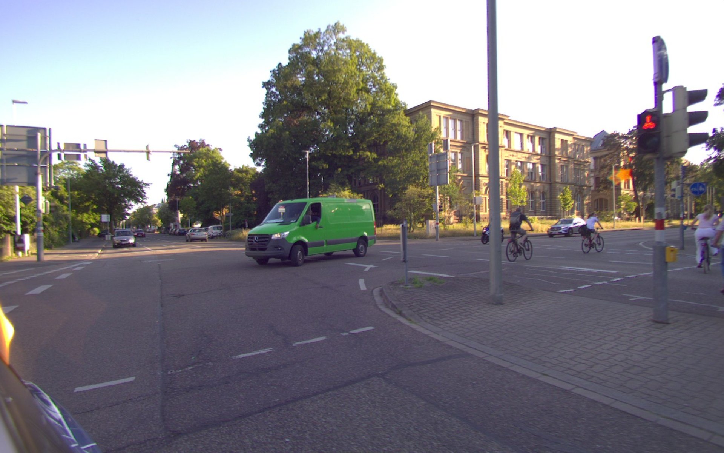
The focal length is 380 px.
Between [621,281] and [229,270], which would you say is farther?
[229,270]

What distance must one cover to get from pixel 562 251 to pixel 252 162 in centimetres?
4208

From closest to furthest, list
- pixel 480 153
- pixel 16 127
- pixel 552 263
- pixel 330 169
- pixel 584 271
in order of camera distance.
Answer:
pixel 584 271
pixel 552 263
pixel 16 127
pixel 330 169
pixel 480 153

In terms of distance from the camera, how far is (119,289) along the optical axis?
29.6ft

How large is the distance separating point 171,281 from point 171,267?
3.94 metres

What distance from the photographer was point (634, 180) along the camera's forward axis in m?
69.7

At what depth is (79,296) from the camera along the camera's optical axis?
8.30m

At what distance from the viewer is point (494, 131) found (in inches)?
244

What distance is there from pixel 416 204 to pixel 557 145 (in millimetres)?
42854

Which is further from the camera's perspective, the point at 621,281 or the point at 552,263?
the point at 552,263

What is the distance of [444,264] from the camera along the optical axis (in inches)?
484

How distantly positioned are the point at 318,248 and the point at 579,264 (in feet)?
27.1

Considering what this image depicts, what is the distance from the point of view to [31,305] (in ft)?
24.0

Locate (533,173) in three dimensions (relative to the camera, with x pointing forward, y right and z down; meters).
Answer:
(61.36, 28.92, -8.20)

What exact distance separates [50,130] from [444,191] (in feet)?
94.7

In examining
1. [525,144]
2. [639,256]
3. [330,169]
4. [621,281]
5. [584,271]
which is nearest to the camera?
[621,281]

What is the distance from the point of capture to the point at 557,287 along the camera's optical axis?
7.86 metres

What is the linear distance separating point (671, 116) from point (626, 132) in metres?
85.6

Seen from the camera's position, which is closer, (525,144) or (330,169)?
(330,169)

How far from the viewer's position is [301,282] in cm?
926

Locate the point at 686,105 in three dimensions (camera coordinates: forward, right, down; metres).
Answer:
(4.77, 4.19, -1.47)

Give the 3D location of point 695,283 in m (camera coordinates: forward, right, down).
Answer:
(7.76, 7.00, 1.17)

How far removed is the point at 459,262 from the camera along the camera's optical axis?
491 inches
